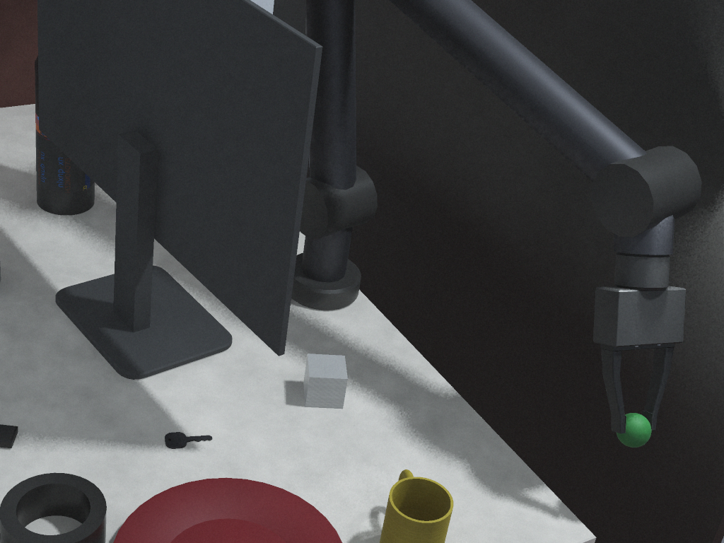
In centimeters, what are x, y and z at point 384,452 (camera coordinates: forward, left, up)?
(147.5, -2.8, -22.3)

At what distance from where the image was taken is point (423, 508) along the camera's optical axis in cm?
134.6

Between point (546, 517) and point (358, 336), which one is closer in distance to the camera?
point (546, 517)

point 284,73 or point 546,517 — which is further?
point 546,517

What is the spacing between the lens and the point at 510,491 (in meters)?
1.445

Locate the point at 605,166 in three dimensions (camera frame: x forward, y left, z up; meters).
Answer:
(1.339, -0.273, 0.118)

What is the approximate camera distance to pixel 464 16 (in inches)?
55.50

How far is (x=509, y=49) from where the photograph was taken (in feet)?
4.565

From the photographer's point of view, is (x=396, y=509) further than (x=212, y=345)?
No

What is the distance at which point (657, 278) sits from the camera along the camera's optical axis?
133.2cm

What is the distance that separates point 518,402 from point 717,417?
0.412m

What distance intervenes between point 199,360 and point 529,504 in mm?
469

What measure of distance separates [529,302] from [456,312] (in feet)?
0.655

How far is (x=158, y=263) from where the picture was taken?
69.18 inches

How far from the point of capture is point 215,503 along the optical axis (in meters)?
1.348

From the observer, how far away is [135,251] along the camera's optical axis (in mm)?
1526

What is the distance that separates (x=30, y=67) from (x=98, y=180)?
56.8 cm
